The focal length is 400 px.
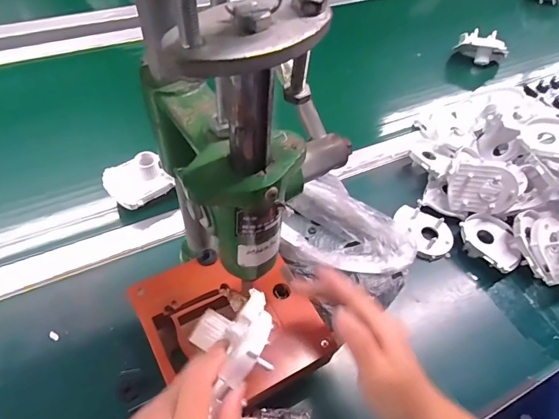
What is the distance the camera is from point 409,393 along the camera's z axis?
275mm

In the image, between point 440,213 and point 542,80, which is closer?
point 440,213

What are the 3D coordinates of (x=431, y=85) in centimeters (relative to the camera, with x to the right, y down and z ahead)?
(31.7, -25.6, 84.9)

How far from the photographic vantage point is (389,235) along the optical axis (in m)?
0.498

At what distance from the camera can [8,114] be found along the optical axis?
1144 millimetres

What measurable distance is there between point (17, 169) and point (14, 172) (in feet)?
0.040

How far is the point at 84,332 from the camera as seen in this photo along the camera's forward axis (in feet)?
1.394

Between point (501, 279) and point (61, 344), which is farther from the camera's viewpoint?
point (501, 279)

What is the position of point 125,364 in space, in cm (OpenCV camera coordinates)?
(-15.9, 16.1, 39.9)

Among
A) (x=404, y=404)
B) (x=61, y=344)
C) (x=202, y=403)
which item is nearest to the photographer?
(x=202, y=403)

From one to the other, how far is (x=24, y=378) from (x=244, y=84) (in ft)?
1.240

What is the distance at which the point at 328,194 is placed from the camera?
50.6 cm

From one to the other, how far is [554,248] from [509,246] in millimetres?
50

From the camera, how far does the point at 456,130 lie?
0.636 metres

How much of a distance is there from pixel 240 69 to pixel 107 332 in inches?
14.50

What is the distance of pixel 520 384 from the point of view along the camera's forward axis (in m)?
0.412

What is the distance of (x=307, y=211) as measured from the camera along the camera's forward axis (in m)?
0.523

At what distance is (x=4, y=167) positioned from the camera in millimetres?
1180

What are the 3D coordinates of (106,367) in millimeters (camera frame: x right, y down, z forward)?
(-176, 163, 394)

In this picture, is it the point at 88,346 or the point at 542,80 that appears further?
the point at 542,80

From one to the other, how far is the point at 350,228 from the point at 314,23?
14.30 inches

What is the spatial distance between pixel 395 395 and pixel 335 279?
95 millimetres

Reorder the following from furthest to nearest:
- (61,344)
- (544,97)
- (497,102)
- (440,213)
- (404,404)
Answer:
(544,97) → (497,102) → (440,213) → (61,344) → (404,404)
